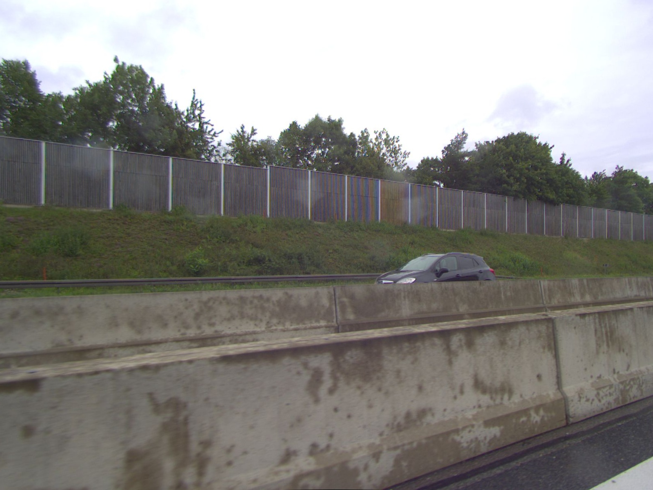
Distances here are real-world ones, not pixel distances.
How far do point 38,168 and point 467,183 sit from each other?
41797mm

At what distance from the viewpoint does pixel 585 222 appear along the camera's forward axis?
5992 centimetres

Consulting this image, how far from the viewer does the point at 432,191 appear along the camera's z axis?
44.9 meters

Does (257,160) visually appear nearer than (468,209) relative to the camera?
Yes

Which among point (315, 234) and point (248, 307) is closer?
point (248, 307)

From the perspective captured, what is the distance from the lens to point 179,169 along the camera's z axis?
3195 cm

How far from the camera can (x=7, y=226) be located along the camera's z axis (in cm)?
1297

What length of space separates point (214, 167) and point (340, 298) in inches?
1126

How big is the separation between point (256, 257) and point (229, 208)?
735 cm

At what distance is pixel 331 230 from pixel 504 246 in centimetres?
2128

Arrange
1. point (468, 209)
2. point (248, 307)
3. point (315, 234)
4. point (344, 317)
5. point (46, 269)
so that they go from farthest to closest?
point (468, 209) > point (315, 234) > point (46, 269) > point (344, 317) > point (248, 307)

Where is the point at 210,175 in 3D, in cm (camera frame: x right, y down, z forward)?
(-945, -547, 3314)

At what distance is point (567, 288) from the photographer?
34.9 feet

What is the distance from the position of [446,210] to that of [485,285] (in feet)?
126

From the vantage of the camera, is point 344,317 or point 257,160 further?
point 257,160

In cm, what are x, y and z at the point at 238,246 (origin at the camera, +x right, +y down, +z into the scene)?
(-635, 12, 2917)

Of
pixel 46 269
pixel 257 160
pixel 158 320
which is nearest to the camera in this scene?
pixel 158 320

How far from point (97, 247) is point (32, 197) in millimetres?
7316

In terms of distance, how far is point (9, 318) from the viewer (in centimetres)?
495

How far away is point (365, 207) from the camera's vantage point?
40483 mm

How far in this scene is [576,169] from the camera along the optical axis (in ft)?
195

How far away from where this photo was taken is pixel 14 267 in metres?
13.2

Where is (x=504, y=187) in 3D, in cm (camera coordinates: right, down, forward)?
(2295, -710, 5115)
